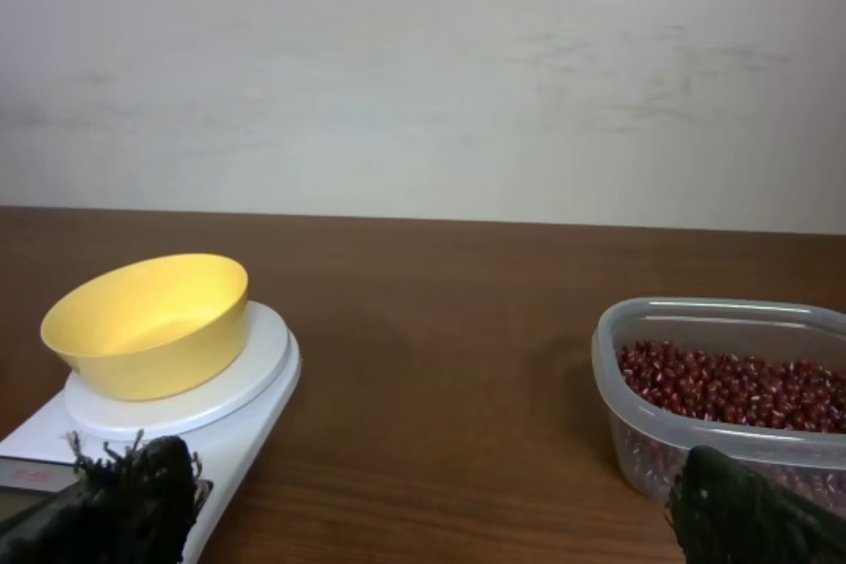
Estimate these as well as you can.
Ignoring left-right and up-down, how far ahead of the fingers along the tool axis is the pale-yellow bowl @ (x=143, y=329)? The pale-yellow bowl @ (x=143, y=329): 24 cm.
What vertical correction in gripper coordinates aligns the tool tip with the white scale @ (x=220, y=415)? It's 13 cm down.
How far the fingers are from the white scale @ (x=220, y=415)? Distance is 25 cm.
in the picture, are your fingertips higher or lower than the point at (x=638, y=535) The fingertips are higher in the picture.
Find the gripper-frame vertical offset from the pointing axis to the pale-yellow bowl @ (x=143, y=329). You'd move 11 cm down.
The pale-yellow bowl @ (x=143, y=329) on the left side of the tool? Yes.
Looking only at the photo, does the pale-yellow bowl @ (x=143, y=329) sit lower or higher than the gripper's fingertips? The pale-yellow bowl @ (x=143, y=329) is higher in the photo.
